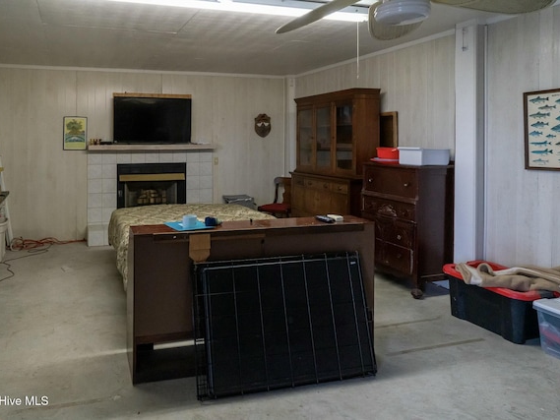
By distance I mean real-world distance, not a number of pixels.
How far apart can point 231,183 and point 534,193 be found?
4.45 m

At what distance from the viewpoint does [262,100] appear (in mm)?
7478

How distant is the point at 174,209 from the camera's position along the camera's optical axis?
17.6 ft

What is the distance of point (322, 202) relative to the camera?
5.92 m

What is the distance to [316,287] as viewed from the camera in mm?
2841

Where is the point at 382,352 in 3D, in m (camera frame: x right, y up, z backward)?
(0.65, -0.91, -3.21)

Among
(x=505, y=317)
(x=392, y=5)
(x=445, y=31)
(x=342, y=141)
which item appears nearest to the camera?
(x=392, y=5)

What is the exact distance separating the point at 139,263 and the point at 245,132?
499 cm

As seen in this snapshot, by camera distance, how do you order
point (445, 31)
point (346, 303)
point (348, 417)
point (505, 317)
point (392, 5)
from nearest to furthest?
point (392, 5)
point (348, 417)
point (346, 303)
point (505, 317)
point (445, 31)

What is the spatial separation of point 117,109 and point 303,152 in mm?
2535

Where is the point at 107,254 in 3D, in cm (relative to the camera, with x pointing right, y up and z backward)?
(-207, -53, -602)

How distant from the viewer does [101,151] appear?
21.9ft

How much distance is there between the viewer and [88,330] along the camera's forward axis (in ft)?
11.6

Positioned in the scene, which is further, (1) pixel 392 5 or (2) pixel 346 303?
(2) pixel 346 303

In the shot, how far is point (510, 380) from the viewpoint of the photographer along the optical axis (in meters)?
2.85

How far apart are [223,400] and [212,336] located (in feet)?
1.06

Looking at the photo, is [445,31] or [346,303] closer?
[346,303]

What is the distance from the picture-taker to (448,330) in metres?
3.62

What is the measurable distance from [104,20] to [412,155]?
282 centimetres

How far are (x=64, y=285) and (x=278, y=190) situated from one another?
3.70m

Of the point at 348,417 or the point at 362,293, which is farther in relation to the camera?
the point at 362,293

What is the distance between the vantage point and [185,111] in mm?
7003

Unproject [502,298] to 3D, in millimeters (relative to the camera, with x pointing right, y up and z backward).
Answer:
(1520, -606, -3463)
